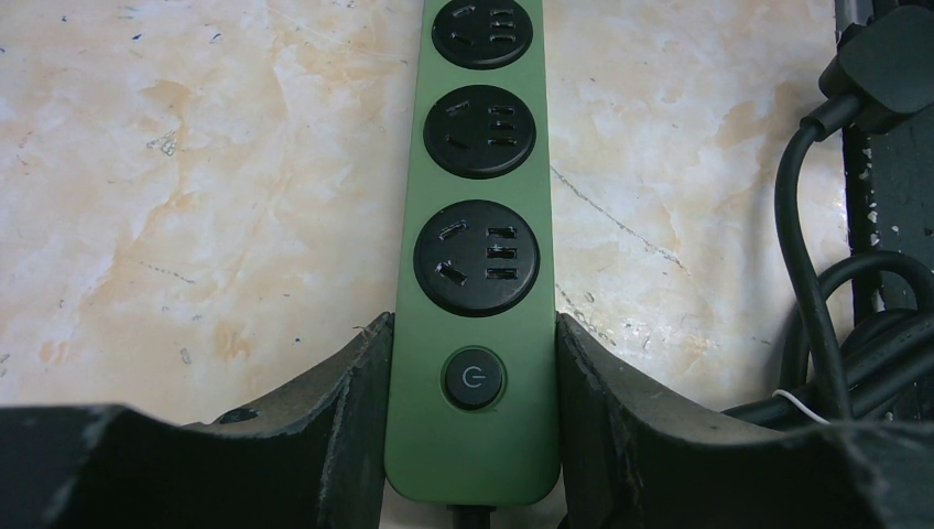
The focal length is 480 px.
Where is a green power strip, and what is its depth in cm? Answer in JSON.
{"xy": [471, 451], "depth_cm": 11.9}
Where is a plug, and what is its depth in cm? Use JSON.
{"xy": [475, 243], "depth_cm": 13.7}
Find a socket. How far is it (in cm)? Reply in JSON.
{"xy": [478, 121], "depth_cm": 15.4}
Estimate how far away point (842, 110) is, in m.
0.178
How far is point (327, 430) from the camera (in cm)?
7.7
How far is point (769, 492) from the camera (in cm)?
4.7
